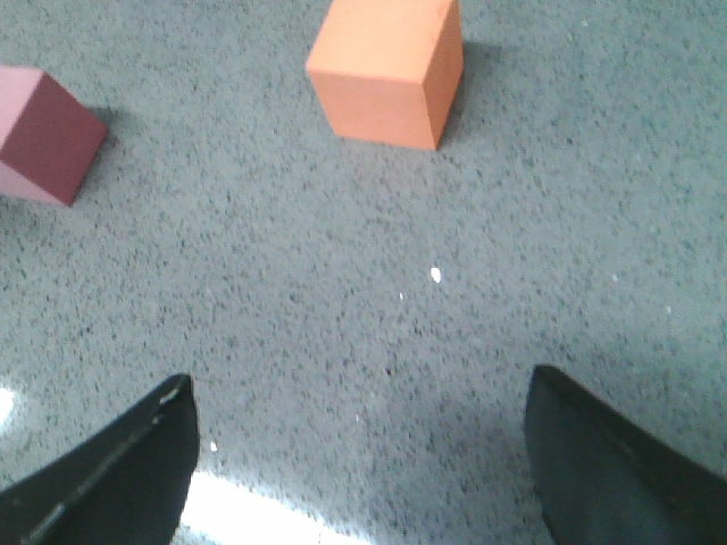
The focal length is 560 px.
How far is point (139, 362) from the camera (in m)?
0.302
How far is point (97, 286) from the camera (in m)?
0.326
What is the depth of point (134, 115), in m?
0.371
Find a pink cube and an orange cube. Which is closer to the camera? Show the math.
Pink cube: pixel (51, 136), depth: about 32.9 cm
Orange cube: pixel (387, 59), depth: about 26.8 cm
Compare the depths: 26.8 < 32.9
Closer to the camera: orange cube
